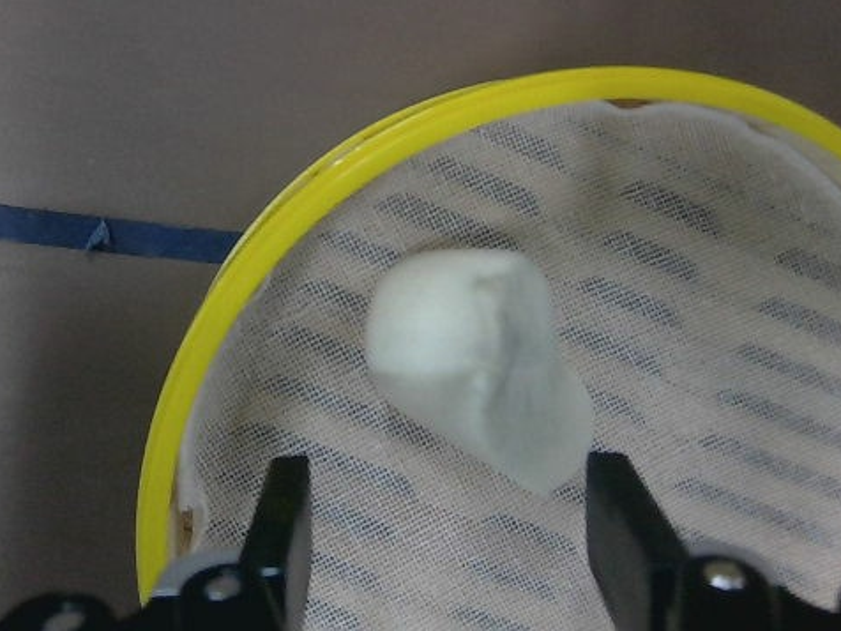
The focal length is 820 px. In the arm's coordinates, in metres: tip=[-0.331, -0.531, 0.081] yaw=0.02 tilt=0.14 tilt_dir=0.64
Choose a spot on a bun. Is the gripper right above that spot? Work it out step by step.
Bun: at (477, 366)
Spot straight below the gripper: (406, 419)
Error right in the image ≈ 0.018 m
Error up in the image ≈ 0.015 m
Image right, in the arm's axes = (cos(yaw), sin(yaw)) = (cos(0.02), sin(0.02)) = (1.000, 0.020)
Image up, in the arm's axes = (-sin(yaw), cos(yaw)) = (-0.020, 1.000)
Move = error right * image right + error up * image up = 0.018 * (1.000, 0.020) + 0.015 * (-0.020, 1.000) = (0.018, 0.015) m
Target = tip + move = (-0.331, -0.531) + (0.018, 0.015) = (-0.313, -0.516) m
Distance to move = sqrt(0.018^2 + 0.015^2) = 0.023 m
Lined up (within 0.02 m)? 0.023 >= 0.02, so no
